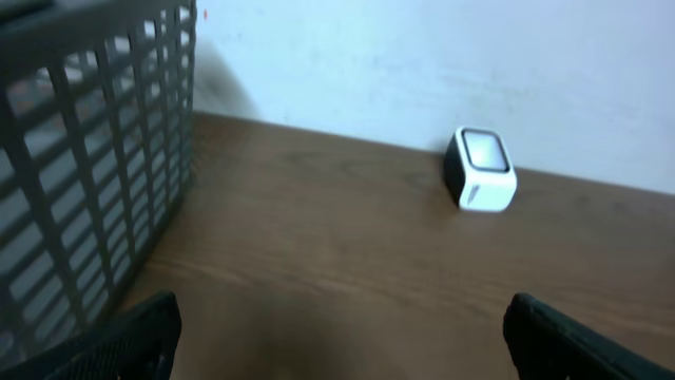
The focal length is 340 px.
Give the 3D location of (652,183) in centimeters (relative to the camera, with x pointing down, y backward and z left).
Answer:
(-1.6, -69.6, -64.1)

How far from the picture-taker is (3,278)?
0.167 metres

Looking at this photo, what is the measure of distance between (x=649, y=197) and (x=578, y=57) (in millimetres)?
363

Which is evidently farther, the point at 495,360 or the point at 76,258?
the point at 495,360

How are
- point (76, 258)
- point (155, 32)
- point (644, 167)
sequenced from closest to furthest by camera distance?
point (76, 258) → point (155, 32) → point (644, 167)

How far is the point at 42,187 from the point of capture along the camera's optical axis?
176mm

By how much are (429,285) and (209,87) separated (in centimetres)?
49.1

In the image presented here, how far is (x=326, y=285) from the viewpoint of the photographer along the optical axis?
38.9cm

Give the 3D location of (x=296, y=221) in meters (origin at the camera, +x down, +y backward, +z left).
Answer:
(0.040, -0.460, 0.058)

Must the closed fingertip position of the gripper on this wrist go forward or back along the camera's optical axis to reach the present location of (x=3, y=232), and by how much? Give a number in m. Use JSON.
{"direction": "forward", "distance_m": 0.065}

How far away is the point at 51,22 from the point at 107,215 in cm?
13.7

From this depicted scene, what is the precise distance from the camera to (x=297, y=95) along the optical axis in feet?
1.995

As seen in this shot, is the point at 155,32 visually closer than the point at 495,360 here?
Yes

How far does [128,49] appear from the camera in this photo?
224mm

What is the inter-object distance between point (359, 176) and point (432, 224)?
14.1 centimetres

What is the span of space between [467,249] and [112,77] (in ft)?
1.454

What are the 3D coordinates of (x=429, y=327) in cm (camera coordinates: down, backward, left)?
(14.8, -37.1, -9.7)

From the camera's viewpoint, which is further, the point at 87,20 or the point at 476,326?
the point at 476,326

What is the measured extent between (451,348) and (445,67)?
43.1 cm

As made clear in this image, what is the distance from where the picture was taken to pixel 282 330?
0.339m

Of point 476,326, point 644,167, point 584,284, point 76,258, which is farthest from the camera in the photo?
point 644,167

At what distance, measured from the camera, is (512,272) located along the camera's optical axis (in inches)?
17.98

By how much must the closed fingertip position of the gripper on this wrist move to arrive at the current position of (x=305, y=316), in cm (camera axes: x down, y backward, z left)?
(9.6, -26.0, 3.5)

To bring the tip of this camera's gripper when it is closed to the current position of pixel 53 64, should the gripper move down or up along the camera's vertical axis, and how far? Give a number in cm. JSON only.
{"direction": "up", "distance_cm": 9.5}

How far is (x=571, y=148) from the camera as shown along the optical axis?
65.3 cm

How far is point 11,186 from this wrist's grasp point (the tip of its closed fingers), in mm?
167

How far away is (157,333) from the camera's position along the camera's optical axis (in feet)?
0.289
